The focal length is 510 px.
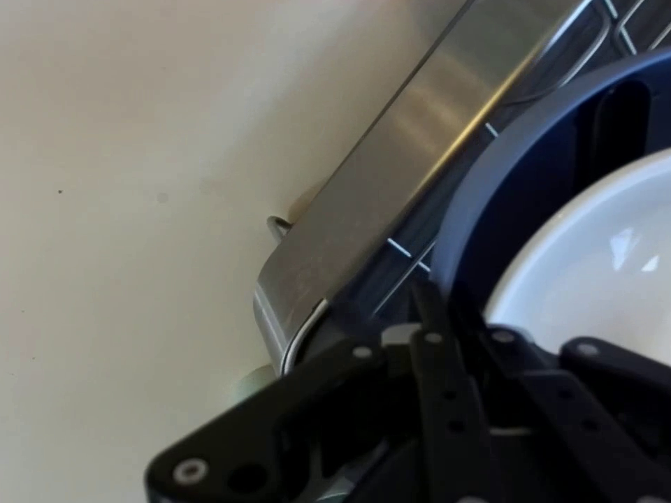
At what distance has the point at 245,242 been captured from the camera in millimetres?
321

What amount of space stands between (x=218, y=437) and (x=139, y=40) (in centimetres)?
22.8

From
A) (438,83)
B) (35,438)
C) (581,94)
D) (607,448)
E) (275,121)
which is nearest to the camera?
(607,448)

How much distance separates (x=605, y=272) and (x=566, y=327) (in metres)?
0.02

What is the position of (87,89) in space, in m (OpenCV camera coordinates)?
(-0.124, -0.081, 0.259)

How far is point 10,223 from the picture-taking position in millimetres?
273

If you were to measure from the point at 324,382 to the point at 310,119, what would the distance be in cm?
22.0

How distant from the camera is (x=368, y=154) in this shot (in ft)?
0.78

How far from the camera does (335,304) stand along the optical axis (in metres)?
0.21

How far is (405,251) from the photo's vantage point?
31.2cm

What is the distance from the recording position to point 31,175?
0.876ft

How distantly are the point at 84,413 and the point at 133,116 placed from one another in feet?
0.64

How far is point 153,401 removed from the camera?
0.35 meters

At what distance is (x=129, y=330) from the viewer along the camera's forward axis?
1.053 feet

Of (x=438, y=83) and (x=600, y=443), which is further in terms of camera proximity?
(x=438, y=83)

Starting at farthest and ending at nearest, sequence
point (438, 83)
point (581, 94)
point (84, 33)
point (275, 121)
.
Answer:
point (275, 121), point (84, 33), point (438, 83), point (581, 94)

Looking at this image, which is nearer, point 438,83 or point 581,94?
point 581,94

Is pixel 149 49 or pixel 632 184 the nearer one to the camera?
pixel 632 184

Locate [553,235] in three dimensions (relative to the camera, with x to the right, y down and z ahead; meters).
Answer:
(0.067, -0.005, 0.157)

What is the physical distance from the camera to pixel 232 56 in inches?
10.78

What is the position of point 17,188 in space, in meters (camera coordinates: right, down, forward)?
(-0.163, -0.032, 0.267)

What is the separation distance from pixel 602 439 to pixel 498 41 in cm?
17.1

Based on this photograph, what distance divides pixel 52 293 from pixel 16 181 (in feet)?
0.22
